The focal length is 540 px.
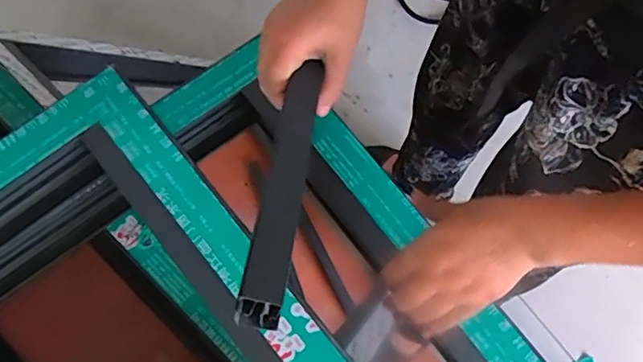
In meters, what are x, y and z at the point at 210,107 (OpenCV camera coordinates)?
(-0.124, -0.082, 0.599)

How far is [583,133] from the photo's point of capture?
519 millimetres

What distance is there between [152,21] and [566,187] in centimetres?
143.2

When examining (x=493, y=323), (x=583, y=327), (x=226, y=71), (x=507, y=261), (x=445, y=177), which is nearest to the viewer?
(x=507, y=261)

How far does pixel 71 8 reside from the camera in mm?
1531

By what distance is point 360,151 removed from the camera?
0.579 meters

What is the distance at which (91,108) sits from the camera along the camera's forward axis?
521 millimetres

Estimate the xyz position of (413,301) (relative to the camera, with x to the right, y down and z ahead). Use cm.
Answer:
(8.0, 10.5, 46.9)

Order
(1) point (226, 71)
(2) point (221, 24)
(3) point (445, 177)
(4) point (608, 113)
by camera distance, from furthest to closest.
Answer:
(2) point (221, 24) > (3) point (445, 177) > (1) point (226, 71) > (4) point (608, 113)

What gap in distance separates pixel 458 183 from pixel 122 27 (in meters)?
1.109

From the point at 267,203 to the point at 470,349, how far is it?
314mm

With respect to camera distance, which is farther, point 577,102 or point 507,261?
point 577,102

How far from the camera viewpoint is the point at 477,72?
0.715m

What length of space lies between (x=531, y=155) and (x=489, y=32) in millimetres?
164

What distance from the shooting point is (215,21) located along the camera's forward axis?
1500 mm

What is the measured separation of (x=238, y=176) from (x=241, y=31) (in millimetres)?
463

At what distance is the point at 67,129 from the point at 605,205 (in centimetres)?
46.8

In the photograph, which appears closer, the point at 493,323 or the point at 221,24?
the point at 493,323

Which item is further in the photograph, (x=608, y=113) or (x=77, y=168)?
(x=77, y=168)

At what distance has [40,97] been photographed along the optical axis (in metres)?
0.752

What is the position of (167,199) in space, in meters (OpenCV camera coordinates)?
(-0.142, 0.017, 0.494)

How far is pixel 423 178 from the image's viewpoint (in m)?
1.164

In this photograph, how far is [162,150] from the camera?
50.9cm
